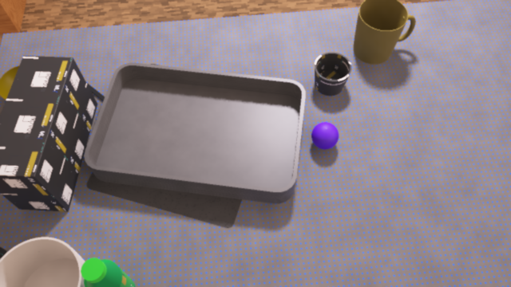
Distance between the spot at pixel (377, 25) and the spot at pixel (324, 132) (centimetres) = 30.2
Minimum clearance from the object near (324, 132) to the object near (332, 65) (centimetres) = 7.9
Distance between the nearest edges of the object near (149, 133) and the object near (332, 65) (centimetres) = 3.8
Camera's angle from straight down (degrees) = 30
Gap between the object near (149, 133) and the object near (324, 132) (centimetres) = 1.9
